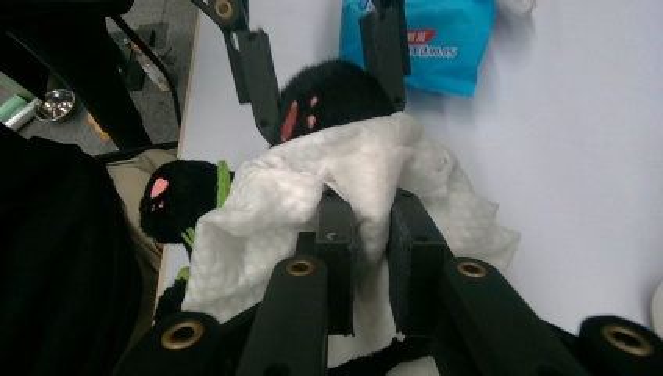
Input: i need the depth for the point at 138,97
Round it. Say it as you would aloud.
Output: Forty-seven inches.
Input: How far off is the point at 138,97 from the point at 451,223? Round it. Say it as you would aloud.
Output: Fifty-four inches.
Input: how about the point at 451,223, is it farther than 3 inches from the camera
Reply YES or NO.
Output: YES.
